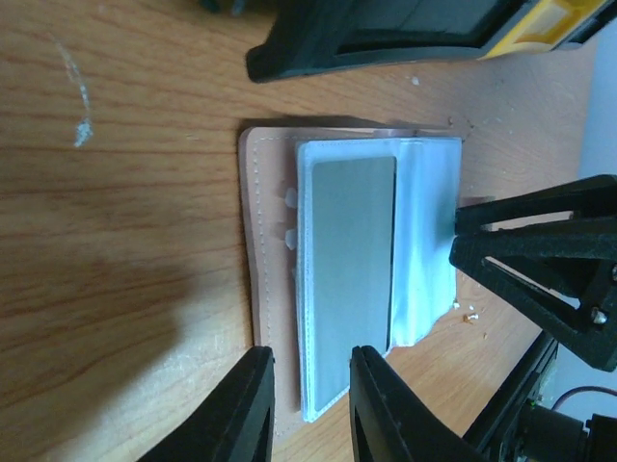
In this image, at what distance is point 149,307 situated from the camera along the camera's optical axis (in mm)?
92

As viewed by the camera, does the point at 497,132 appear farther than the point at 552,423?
No

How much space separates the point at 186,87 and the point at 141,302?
0.054 m

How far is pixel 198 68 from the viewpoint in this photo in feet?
0.308

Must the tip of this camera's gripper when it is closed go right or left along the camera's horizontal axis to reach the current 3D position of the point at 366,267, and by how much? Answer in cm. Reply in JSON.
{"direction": "right", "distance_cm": 2.2}

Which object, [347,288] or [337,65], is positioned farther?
[347,288]

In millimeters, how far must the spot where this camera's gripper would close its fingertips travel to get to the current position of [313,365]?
31

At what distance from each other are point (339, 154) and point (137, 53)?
6.3 cm

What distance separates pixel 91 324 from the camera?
3.24 inches

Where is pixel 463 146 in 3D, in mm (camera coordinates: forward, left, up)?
(231, -97, 53)

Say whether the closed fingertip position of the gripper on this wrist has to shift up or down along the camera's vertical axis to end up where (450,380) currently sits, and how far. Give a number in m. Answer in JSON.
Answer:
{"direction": "down", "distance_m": 0.073}

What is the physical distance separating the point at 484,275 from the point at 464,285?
0.093m

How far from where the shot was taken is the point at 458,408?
29.4cm

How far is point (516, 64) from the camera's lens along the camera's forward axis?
0.290m

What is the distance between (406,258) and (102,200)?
0.411 ft

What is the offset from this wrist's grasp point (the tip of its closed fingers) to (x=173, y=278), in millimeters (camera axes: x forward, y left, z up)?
(1, 35, 23)

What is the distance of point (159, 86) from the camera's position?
0.087m

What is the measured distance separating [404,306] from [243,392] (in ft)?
0.386

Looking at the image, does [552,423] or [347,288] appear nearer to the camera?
[347,288]

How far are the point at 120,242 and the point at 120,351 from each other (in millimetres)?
26

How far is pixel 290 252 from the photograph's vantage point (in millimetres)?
119

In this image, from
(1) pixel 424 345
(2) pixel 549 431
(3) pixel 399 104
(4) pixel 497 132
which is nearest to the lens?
(3) pixel 399 104

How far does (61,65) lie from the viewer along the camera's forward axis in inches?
2.85

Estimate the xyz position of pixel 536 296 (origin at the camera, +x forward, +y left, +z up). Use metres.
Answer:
(0.170, -0.105, -0.030)

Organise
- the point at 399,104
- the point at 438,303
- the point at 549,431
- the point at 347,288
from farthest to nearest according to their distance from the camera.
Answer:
the point at 549,431 → the point at 438,303 → the point at 399,104 → the point at 347,288

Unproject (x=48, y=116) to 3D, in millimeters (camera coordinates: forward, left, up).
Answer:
(72, 50, 22)

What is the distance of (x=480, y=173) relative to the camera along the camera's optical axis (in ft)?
0.854
